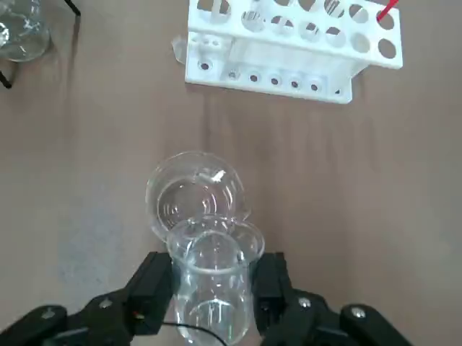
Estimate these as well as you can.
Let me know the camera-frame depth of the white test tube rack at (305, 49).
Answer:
26.6 cm
